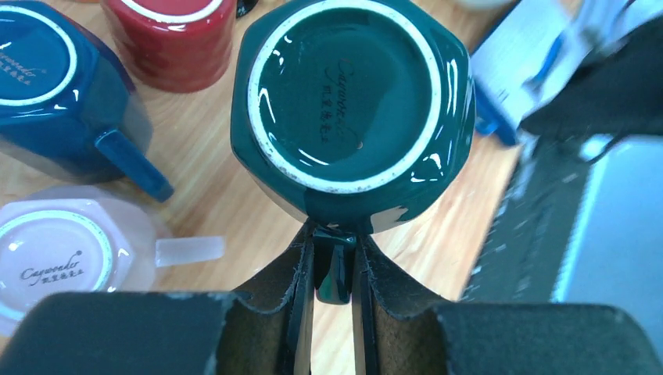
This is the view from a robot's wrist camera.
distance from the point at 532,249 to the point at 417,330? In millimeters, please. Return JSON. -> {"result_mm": 420}
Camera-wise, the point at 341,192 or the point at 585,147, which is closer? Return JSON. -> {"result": "point at 341,192"}
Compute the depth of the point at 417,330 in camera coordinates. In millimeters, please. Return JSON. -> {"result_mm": 44}
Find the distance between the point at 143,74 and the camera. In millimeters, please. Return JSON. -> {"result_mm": 254}
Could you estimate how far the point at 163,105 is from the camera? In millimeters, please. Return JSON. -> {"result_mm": 271}
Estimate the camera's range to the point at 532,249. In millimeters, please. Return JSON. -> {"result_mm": 397}
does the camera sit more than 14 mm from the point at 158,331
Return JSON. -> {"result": true}
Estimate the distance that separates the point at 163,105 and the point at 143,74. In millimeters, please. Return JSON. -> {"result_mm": 26}
